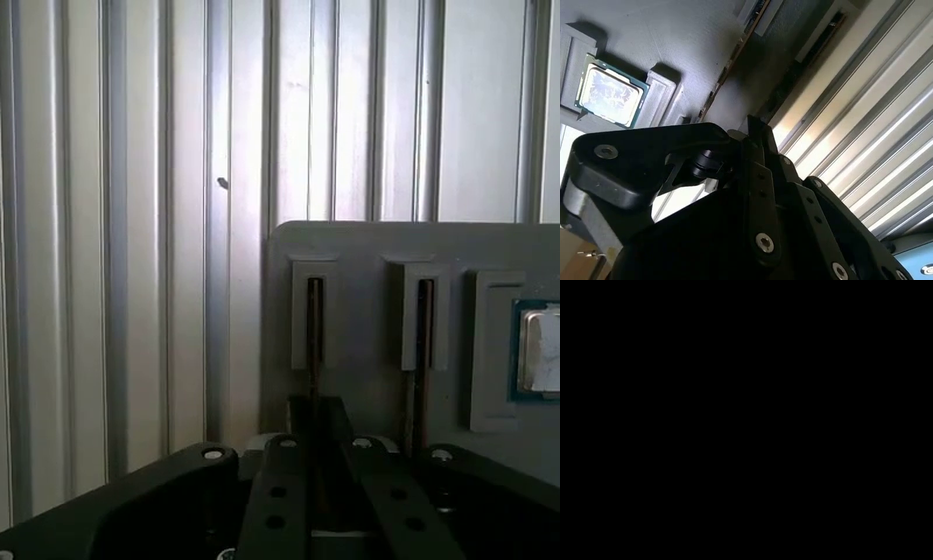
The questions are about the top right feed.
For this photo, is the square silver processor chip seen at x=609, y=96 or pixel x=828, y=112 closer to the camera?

Going with the square silver processor chip seen at x=609, y=96.

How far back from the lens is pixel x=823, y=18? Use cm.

It's roughly 11.5 centimeters from the lens.

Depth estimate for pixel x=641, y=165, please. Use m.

It's 0.075 meters away.

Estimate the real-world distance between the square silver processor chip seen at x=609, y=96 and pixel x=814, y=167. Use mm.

Around 161 millimeters.

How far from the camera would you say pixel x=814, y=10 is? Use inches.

Roughly 5.1 inches.

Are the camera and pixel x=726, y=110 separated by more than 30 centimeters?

No

